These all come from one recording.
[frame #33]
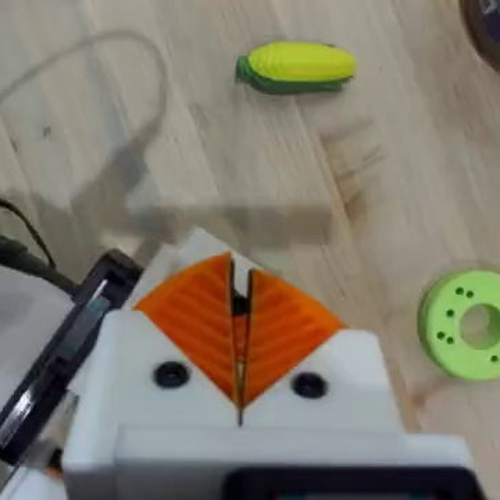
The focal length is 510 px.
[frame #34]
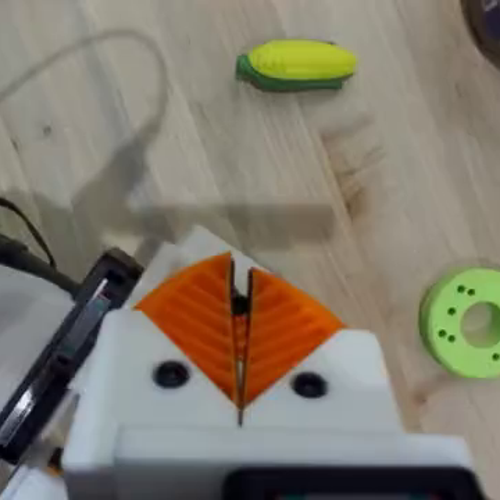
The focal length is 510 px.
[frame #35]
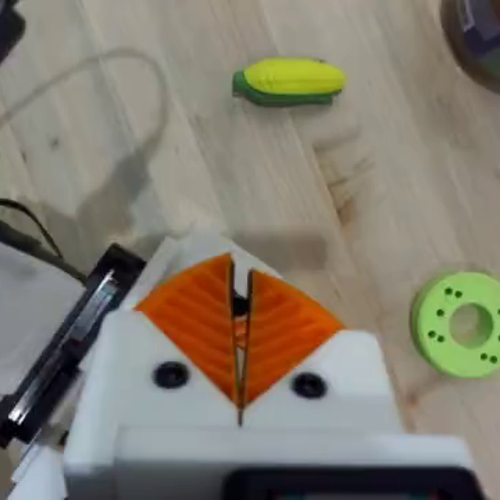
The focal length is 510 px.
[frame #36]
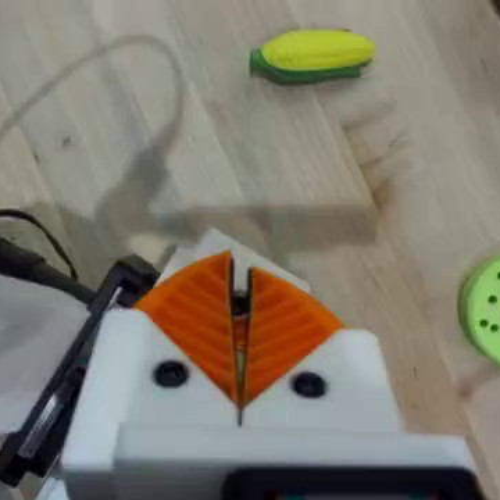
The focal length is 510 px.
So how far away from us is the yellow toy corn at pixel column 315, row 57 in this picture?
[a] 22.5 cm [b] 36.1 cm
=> b
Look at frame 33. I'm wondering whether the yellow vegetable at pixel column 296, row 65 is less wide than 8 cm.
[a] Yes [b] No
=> a
